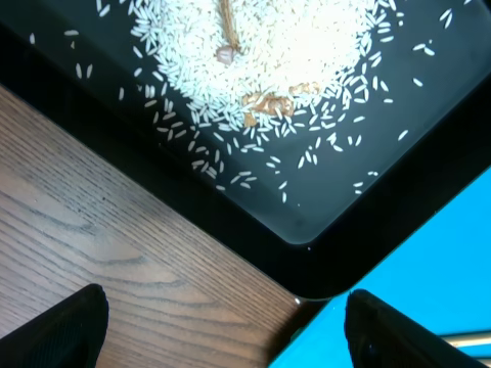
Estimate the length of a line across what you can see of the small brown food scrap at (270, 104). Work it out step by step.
Physical span ≈ 2.9 cm
Edge pixels: (241, 100), (293, 108)
Apparent span = √((293 - 241)² + (108 - 100)²) = 53 px
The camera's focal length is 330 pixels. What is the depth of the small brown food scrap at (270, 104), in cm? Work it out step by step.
Depth = focal length · physical span / apparent span = 330 · 2.9 / 53 = 18.1 cm
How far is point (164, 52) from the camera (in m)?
0.17
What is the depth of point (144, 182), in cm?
16.1
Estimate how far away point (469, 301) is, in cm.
24.2
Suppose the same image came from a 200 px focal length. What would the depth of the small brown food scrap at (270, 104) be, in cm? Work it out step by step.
Depth = focal length · physical span / apparent span = 200 · 2.9 / 53 = 10.9 cm
